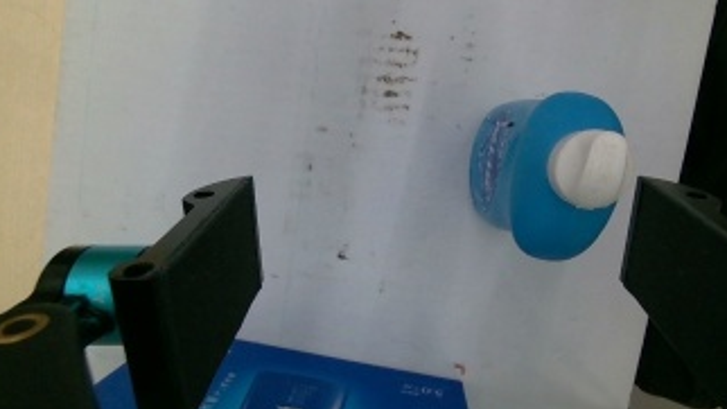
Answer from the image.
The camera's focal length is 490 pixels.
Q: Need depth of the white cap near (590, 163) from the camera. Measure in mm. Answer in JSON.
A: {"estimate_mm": 195}
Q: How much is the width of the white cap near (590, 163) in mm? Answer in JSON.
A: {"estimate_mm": 31}
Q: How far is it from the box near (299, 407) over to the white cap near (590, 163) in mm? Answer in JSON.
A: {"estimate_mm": 243}
